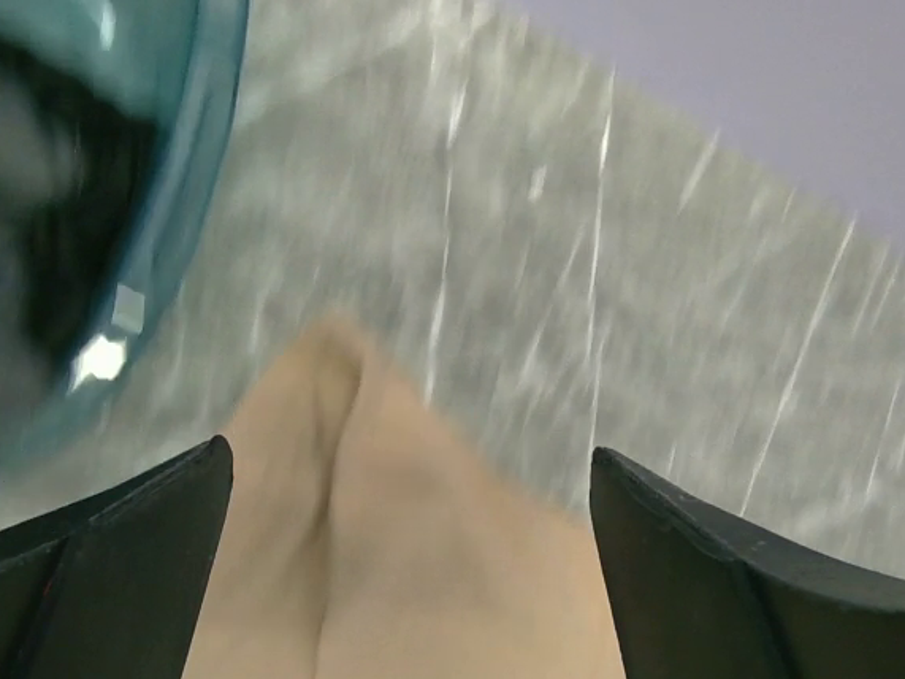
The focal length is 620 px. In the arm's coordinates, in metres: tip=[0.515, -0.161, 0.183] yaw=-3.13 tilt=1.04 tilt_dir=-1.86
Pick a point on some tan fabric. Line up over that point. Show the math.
Tan fabric: at (406, 611)
Spot straight below the gripper: (271, 449)
Gap right in the picture ≈ 0.071 m
Gap up in the picture ≈ -0.083 m
Picture right, in the arm's axes = (cos(yaw), sin(yaw)) = (cos(-3.13), sin(-3.13)) = (-1.000, -0.012)
Picture up, in the arm's axes = (-sin(yaw), cos(yaw)) = (0.012, -1.000)
Move = gap right × picture right + gap up × picture up = 0.071 × (-1.000, -0.012) + (-0.083) × (0.012, -1.000) = (-0.072, 0.082) m
New position = tip + move = (0.515, -0.161) + (-0.072, 0.082) = (0.443, -0.079) m
Length of the move = √((-0.072)² + 0.082²) = 0.109 m
Lined up to begin with (within 0.02 m)? 0.109 ≥ 0.02, so no
